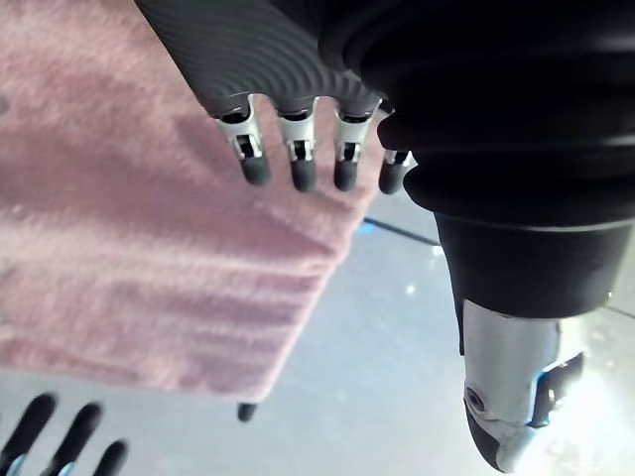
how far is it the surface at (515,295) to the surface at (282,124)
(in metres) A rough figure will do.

Just about 0.11 m.

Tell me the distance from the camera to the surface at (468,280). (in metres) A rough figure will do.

Around 0.08 m.

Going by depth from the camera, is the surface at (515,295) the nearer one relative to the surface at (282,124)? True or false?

True.

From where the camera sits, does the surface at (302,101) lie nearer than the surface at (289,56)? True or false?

False.

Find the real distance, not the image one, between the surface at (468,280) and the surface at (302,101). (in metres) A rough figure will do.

Around 0.08 m.

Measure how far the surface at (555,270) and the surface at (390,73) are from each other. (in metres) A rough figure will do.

I'd say 0.05 m.

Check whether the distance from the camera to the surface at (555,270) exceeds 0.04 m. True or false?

True.

